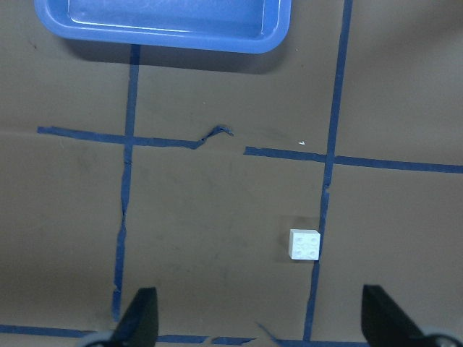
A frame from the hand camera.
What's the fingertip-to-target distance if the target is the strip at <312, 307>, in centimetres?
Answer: 29.2
